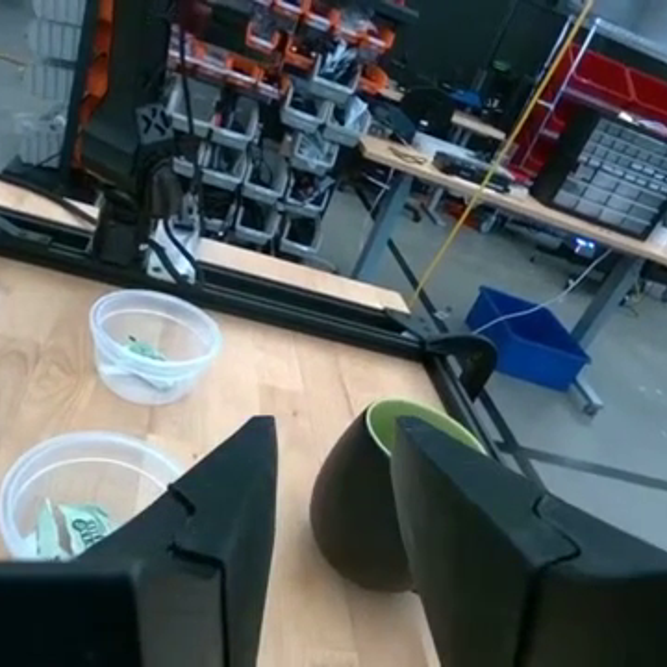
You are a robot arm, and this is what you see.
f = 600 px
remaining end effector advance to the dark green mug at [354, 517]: 0.203 m
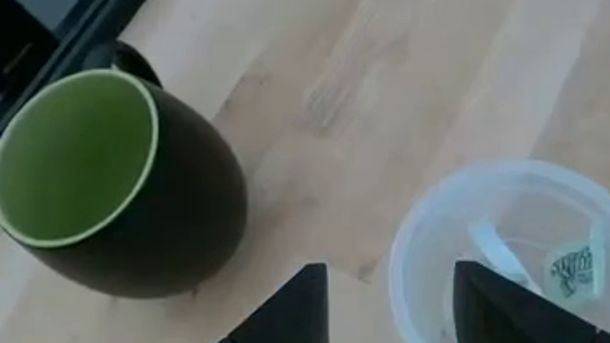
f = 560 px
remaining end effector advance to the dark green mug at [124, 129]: 0.171 m
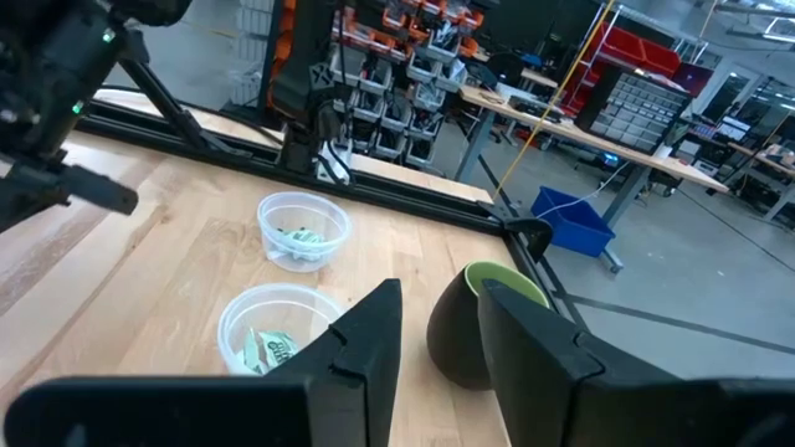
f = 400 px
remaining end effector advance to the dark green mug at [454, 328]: 0.209 m
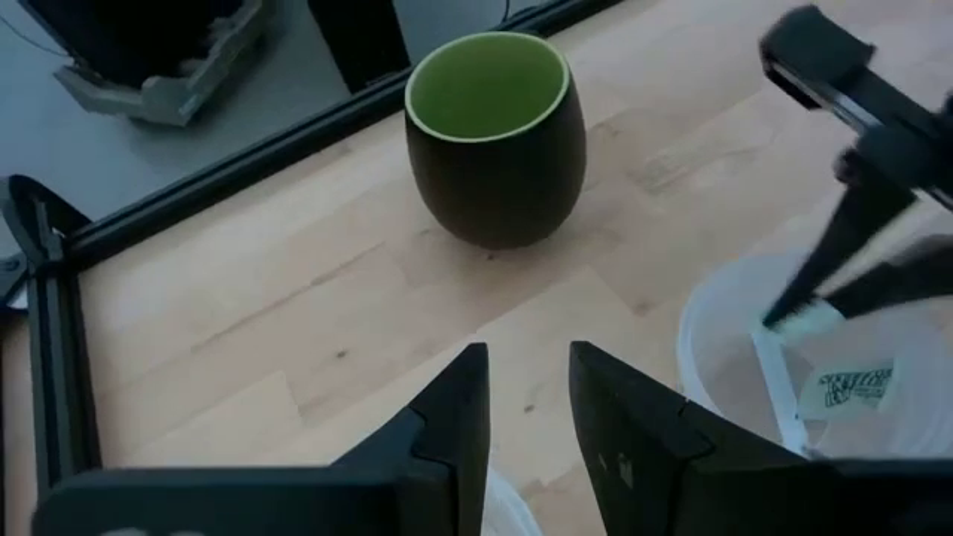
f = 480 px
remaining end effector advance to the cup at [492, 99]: 0.201 m
